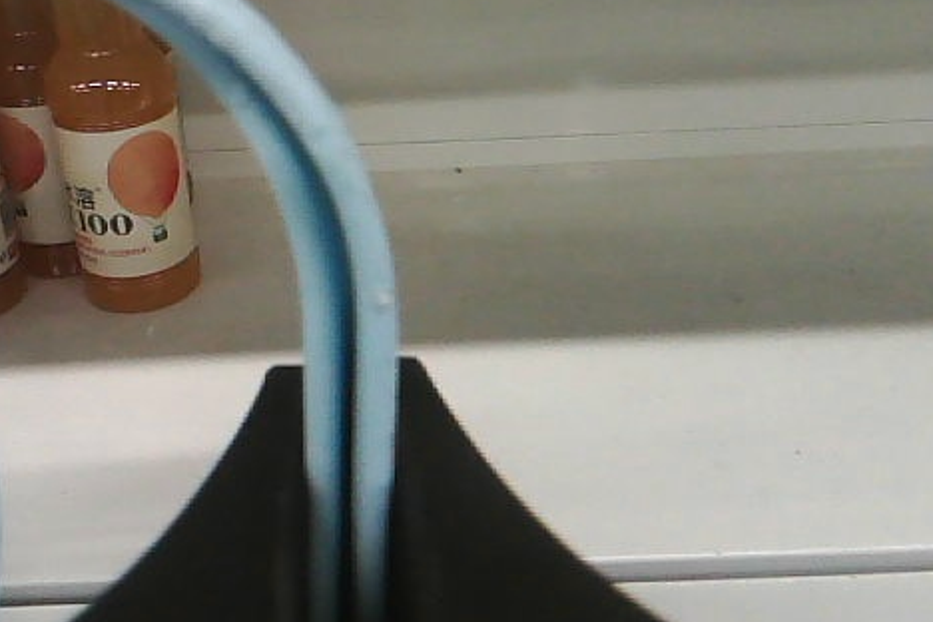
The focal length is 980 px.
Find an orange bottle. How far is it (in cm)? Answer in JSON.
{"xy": [108, 78], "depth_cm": 46.1}
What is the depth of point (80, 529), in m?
0.375
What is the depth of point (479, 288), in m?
0.520
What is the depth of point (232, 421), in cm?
43.2
